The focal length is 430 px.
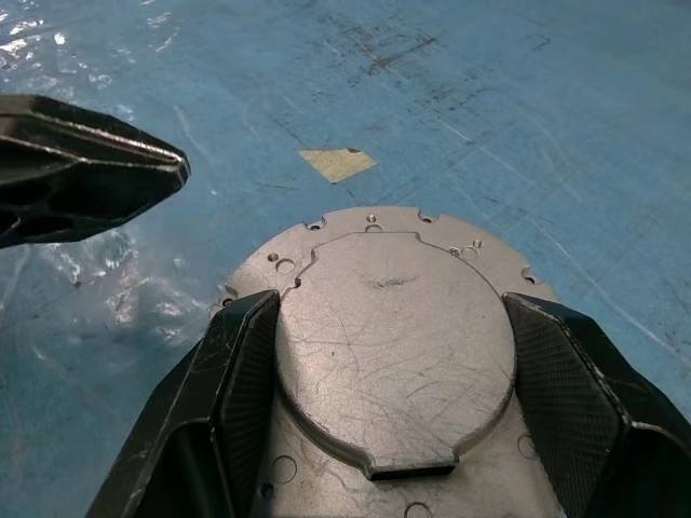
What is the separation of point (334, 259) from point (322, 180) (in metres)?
0.087

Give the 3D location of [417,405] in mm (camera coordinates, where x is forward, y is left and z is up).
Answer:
(83, -15, -28)

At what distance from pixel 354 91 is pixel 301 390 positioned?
0.181 metres

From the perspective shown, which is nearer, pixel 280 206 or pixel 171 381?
pixel 171 381

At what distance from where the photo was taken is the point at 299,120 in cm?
21.1

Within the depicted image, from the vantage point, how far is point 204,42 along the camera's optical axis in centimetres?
25.4

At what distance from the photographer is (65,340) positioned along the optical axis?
0.478ft

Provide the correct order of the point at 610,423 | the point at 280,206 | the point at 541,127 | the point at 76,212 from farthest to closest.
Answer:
the point at 541,127, the point at 280,206, the point at 76,212, the point at 610,423

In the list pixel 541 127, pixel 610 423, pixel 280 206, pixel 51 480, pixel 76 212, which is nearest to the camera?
pixel 610 423

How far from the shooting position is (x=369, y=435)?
0.260 feet

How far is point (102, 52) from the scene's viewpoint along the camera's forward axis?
0.250 metres

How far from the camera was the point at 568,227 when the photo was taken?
0.171m

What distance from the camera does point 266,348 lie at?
90 mm

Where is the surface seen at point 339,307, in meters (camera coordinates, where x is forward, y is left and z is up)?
(0.098, 0.000, -0.011)

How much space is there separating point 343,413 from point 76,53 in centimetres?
27.6

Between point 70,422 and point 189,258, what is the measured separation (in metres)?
0.066

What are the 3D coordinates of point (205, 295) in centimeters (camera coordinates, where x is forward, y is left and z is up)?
(15.5, 4.9, -1.2)

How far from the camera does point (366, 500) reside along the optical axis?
76 mm

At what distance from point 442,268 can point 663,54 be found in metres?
0.244

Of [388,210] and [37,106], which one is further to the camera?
[388,210]

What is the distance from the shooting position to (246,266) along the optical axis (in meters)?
0.115

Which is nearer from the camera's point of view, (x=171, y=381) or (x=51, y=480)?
(x=171, y=381)

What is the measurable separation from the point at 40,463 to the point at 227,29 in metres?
0.249
